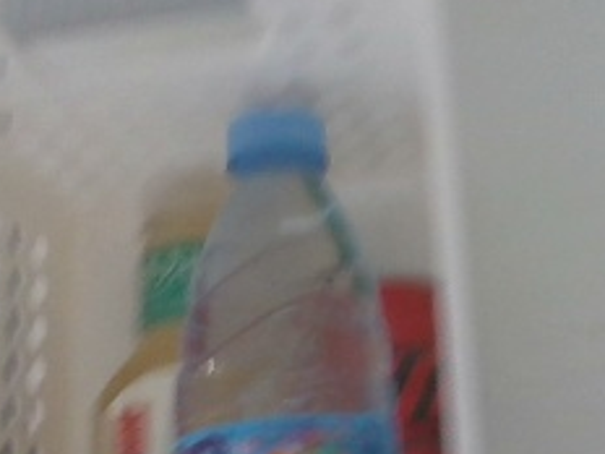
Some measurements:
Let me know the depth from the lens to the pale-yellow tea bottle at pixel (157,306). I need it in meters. 0.433m.
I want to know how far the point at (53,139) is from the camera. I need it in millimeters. 437mm.
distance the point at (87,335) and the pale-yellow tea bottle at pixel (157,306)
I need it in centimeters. 5.4cm.
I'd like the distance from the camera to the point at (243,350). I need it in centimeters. 34.5cm.
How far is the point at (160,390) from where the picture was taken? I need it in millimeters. 411mm.
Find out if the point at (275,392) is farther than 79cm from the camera Nope.
